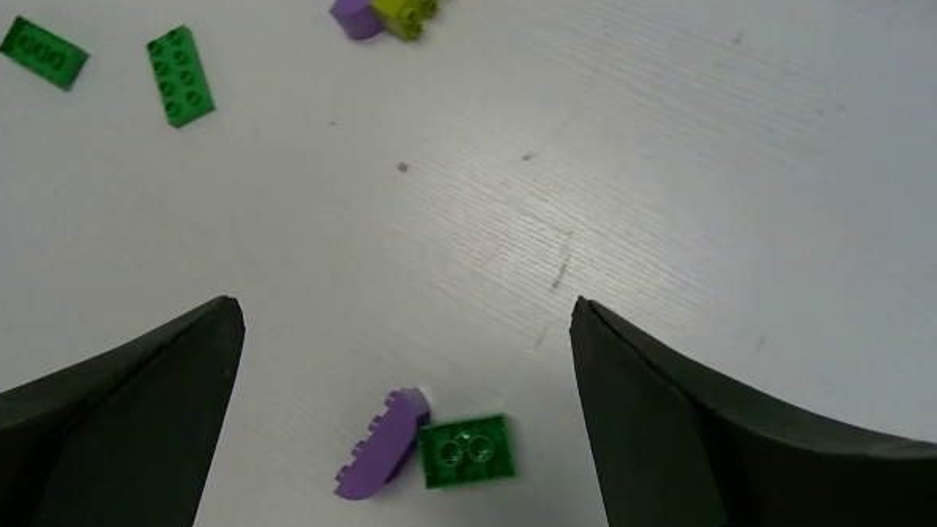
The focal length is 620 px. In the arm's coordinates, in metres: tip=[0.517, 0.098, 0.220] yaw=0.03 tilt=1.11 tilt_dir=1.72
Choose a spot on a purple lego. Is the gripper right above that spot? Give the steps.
Purple lego: at (380, 455)
Going straight down, the gripper lands at: (504, 348)
Error right in the image ≈ -0.061 m
Error up in the image ≈ -0.054 m
Image right, in the arm's axes = (cos(yaw), sin(yaw)) = (cos(0.03), sin(0.03)) = (1.000, 0.030)
Image up, in the arm's axes = (-sin(yaw), cos(yaw)) = (-0.030, 1.000)
Move = error right × image right + error up × image up = -0.061 × (1.000, 0.030) + (-0.054) × (-0.030, 1.000) = (-0.059, -0.056) m
Target = tip + move = (0.517, 0.098) + (-0.059, -0.056) = (0.458, 0.042) m
Distance to move = √((-0.059)² + (-0.056)²) = 0.081 m
Lined up (within 0.02 m)? 0.081 ≥ 0.02, so no
